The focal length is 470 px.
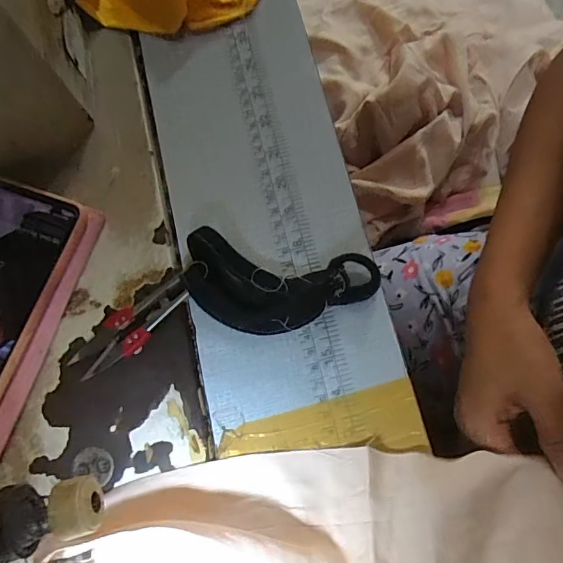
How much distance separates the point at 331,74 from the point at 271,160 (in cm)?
26.2

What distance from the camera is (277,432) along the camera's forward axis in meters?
0.283

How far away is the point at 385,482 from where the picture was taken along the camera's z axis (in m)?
0.258

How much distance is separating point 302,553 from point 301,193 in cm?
22.0

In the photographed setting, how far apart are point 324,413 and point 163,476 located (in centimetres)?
10.2

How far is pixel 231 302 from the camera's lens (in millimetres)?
299

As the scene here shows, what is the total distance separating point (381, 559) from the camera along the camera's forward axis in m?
0.235

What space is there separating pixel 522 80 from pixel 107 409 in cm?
51.7

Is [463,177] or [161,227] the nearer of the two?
[161,227]

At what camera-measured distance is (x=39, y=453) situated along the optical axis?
0.948 feet

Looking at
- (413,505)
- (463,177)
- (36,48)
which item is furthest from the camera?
(463,177)

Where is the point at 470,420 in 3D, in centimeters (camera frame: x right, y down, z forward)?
(11.5, 8.6, 28.2)

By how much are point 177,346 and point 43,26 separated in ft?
0.701

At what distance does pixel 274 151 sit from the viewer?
1.119ft

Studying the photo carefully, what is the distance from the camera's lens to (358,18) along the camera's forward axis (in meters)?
0.591

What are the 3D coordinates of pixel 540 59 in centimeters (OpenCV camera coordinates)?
(29.1, -24.7, 52.8)

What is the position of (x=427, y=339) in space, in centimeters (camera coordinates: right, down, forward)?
(12.8, 5.1, 40.7)

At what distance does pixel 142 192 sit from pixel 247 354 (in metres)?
0.136

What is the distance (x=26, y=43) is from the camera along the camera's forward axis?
10.95 inches

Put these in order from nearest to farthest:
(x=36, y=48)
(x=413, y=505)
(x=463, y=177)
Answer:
(x=413, y=505) → (x=36, y=48) → (x=463, y=177)

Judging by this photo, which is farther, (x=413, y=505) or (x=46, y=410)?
(x=46, y=410)

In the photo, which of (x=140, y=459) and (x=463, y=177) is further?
(x=463, y=177)

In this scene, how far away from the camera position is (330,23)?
22.95 inches
